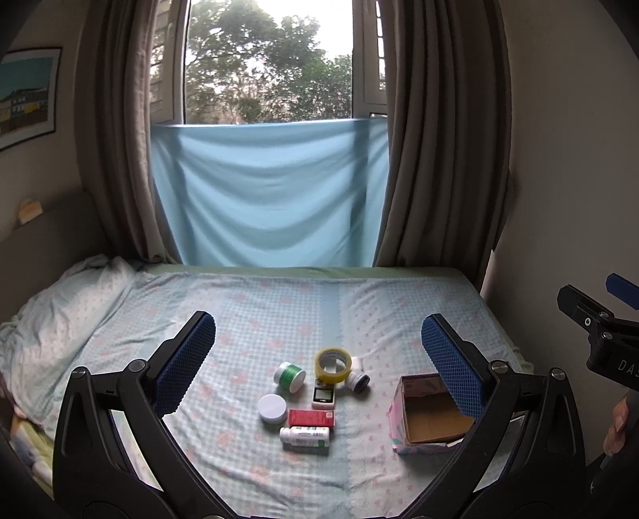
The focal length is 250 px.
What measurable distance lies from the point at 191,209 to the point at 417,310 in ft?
3.86

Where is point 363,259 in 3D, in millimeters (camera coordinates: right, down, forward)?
(225, 76, 1272)

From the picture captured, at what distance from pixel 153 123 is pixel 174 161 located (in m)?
0.26

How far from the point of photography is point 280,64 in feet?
2.99

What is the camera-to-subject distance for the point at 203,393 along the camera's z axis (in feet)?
1.70

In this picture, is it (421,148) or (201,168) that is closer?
(421,148)

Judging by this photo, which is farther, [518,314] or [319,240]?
[319,240]

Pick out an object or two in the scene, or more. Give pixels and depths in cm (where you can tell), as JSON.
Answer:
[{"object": "window", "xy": [268, 60]}, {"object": "bed", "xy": [280, 304], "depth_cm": 86.1}]

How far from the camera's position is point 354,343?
703 mm

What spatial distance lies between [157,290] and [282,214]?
0.69 meters

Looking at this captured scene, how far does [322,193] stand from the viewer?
1.15m

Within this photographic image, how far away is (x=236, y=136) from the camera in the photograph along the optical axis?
1.04 meters

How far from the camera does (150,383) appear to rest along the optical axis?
0.06m

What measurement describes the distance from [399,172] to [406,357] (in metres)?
0.67

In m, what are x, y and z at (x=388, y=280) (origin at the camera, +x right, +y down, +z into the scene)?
(0.276, 0.142, 0.959)

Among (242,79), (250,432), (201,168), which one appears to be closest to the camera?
(250,432)

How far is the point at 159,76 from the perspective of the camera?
0.85 meters

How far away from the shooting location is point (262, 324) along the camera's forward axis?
0.77 m
